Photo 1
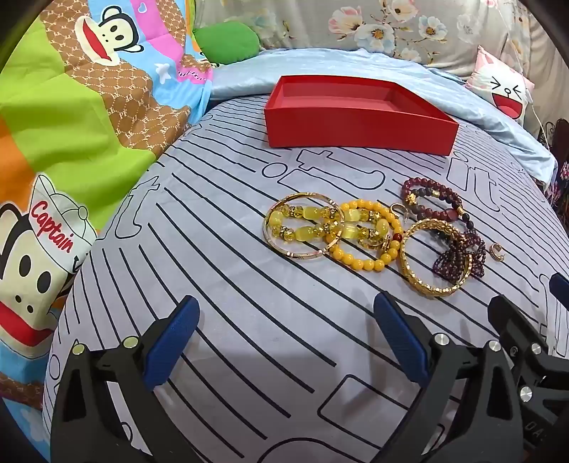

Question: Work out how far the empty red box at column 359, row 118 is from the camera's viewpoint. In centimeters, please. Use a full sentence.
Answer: The camera sees the empty red box at column 359, row 118 at a depth of 20.2 centimetres.

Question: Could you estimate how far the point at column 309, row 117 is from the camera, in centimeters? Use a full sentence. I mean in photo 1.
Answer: The z-distance from the camera to the point at column 309, row 117 is 20.8 centimetres.

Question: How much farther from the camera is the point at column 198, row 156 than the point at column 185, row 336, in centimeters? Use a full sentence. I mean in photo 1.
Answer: The depth of the point at column 198, row 156 exceeds that of the point at column 185, row 336 by 15.4 centimetres.

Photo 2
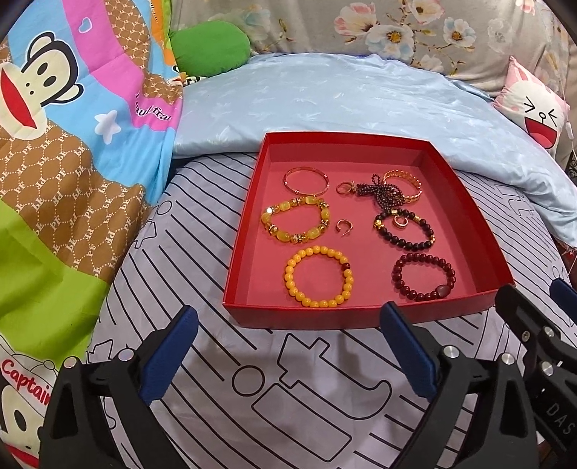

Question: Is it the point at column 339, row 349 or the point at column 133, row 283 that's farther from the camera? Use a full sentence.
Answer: Between the point at column 339, row 349 and the point at column 133, row 283, the one lying at greater depth is the point at column 133, row 283.

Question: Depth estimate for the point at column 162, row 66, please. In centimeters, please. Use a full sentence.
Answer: Seen from the camera, the point at column 162, row 66 lies at a depth of 45.3 centimetres.

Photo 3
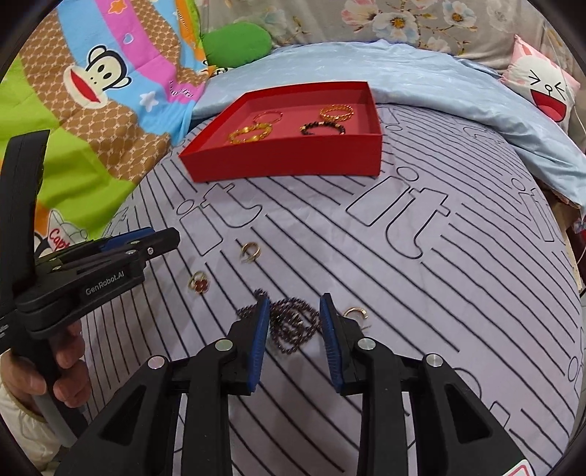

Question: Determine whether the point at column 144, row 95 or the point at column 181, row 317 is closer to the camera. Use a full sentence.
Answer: In the depth comparison of the point at column 144, row 95 and the point at column 181, row 317, the closer one is the point at column 181, row 317.

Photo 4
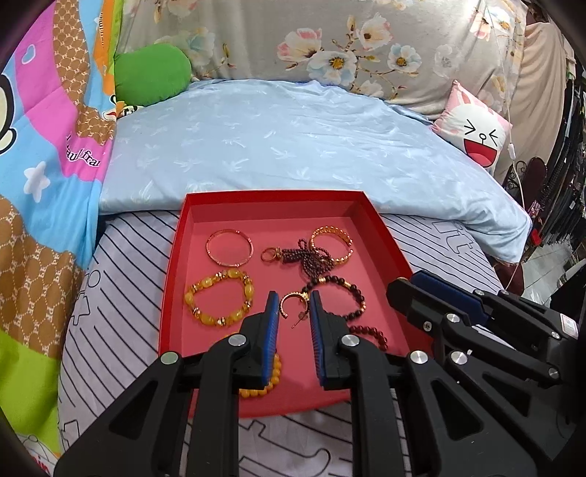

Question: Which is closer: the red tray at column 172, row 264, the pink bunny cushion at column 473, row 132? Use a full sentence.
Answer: Of the two, the red tray at column 172, row 264 and the pink bunny cushion at column 473, row 132, the one nearest the camera is the red tray.

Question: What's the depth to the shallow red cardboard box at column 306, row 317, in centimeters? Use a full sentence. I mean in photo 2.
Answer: The distance between the camera and the shallow red cardboard box at column 306, row 317 comes out to 14.8 centimetres.

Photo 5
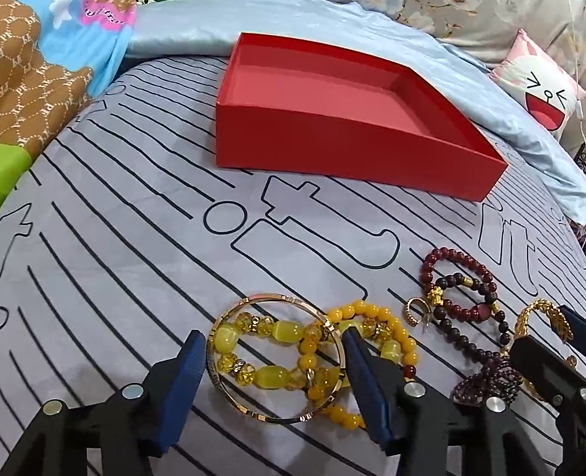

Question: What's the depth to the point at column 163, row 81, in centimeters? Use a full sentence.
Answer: Seen from the camera, the point at column 163, row 81 lies at a depth of 27.8 centimetres.

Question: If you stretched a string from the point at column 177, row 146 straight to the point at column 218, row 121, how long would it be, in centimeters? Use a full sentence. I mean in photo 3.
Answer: In the real scene, the point at column 177, row 146 and the point at column 218, row 121 are separated by 13.8 centimetres, point to point.

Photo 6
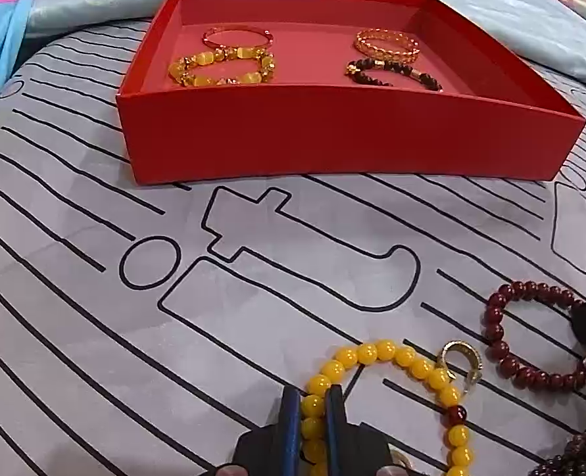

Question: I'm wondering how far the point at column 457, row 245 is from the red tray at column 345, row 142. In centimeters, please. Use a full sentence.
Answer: The straight-line distance between the red tray at column 345, row 142 and the point at column 457, row 245 is 7.0 centimetres.

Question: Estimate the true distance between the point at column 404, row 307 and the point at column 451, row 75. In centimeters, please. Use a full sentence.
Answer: The 3D distance between the point at column 404, row 307 and the point at column 451, row 75 comes to 24.1 centimetres.

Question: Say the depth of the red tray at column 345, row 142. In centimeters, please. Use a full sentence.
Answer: Relative to the camera, the red tray at column 345, row 142 sits at a depth of 18.0 centimetres.

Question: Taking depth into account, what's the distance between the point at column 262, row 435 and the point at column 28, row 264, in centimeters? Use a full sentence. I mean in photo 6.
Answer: The vector from the point at column 262, row 435 to the point at column 28, row 264 has a length of 12.9 centimetres.

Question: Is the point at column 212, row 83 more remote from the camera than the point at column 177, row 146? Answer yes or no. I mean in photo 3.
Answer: yes

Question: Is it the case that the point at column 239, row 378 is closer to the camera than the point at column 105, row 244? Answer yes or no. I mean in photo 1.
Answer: yes

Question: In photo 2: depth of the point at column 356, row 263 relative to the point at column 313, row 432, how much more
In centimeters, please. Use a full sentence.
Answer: How much farther the point at column 356, row 263 is than the point at column 313, row 432 from the camera: 9.0 centimetres.

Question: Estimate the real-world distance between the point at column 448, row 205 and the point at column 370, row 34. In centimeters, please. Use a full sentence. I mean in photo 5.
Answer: In the real scene, the point at column 448, row 205 and the point at column 370, row 34 are separated by 55.1 centimetres, point to point.

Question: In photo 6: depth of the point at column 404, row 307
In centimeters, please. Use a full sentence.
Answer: Along the camera's viewing axis, the point at column 404, row 307 is 15.0 centimetres out.

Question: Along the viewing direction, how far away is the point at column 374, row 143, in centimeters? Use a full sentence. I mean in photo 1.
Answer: The scene depth at the point at column 374, row 143 is 22.4 centimetres.

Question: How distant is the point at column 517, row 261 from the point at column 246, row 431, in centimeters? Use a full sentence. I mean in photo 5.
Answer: The vector from the point at column 246, row 431 to the point at column 517, row 261 has a length of 25.3 centimetres.

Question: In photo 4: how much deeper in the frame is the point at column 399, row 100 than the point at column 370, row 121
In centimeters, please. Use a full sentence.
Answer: The extra depth of the point at column 399, row 100 over the point at column 370, row 121 is 22.9 centimetres.

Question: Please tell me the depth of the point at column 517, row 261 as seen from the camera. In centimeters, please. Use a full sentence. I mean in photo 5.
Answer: Measured from the camera, the point at column 517, row 261 is 20.5 centimetres away.

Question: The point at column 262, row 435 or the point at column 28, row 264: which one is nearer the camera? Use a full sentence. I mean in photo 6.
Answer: Of the point at column 262, row 435 and the point at column 28, row 264, the lower depth value goes to the point at column 262, row 435.

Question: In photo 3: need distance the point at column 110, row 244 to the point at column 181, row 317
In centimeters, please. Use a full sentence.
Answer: The distance from the point at column 110, row 244 to the point at column 181, row 317 is 8.9 centimetres.

